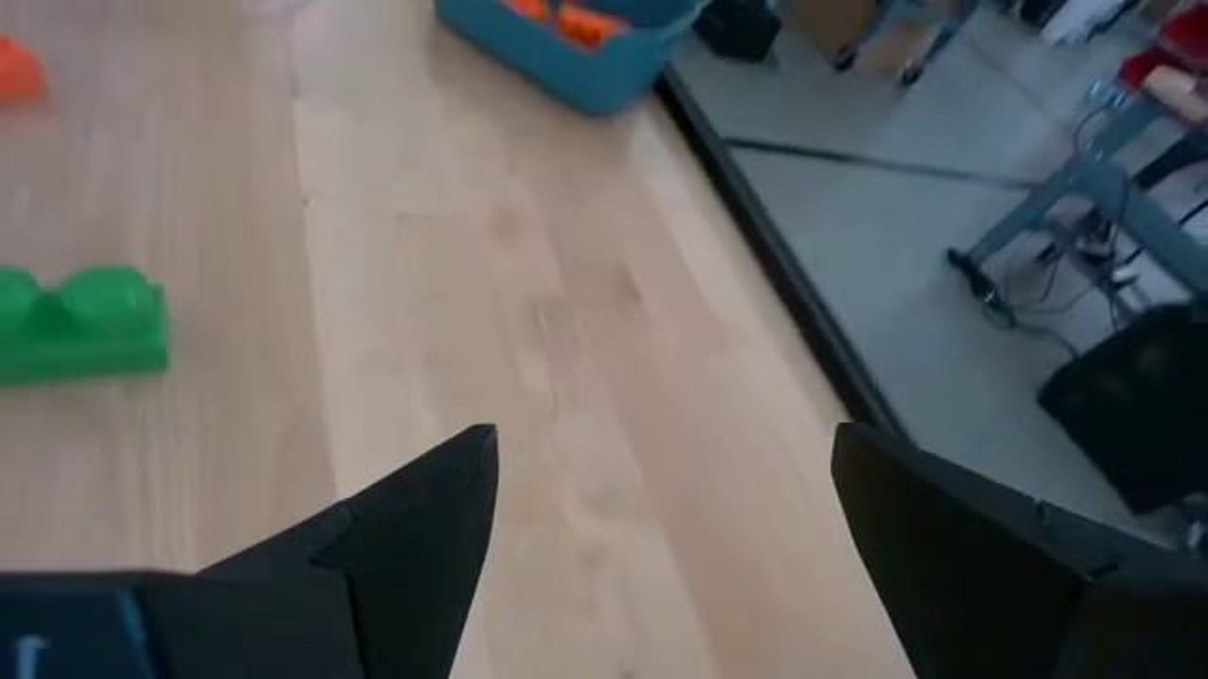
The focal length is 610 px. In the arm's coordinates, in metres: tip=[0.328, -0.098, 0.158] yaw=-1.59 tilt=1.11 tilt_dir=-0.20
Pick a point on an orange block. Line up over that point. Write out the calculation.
Orange block: at (23, 82)
Spot straight below the gripper: (484, 666)
Offset right in the picture ≈ -0.267 m
Offset up in the picture ≈ 0.237 m
Picture right, in the arm's axes = (cos(yaw), sin(yaw)) = (cos(-1.59), sin(-1.59)) = (-0.019, -1.000)
Picture up, in the arm's axes = (-sin(yaw), cos(yaw)) = (1.000, -0.019)
Move = offset right × picture right + offset up × picture up = -0.267 × (-0.019, -1.000) + 0.237 × (1.000, -0.019) = (0.242, 0.262) m
New position = tip + move = (0.328, -0.098) + (0.242, 0.262) = (0.570, 0.164) m
Length of the move = √(0.242² + 0.262²) = 0.357 m
Lined up before the move (within 0.02 m)? 0.357 ≥ 0.02, so no
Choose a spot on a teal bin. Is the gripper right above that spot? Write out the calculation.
Teal bin: at (597, 78)
Spot straight below the gripper: (484, 666)
Offset right in the picture ≈ 0.022 m
Offset up in the picture ≈ 0.392 m
Picture right, in the arm's axes = (cos(yaw), sin(yaw)) = (cos(-1.59), sin(-1.59)) = (-0.019, -1.000)
Picture up, in the arm's axes = (-sin(yaw), cos(yaw)) = (1.000, -0.019)
Move = offset right × picture right + offset up × picture up = 0.022 × (-0.019, -1.000) + 0.392 × (1.000, -0.019) = (0.392, -0.029) m
New position = tip + move = (0.328, -0.098) + (0.392, -0.029) = (0.720, -0.127) m
Length of the move = √(0.392² + (-0.029)²) = 0.393 m
Lined up (within 0.02 m)? 0.393 ≥ 0.02, so no
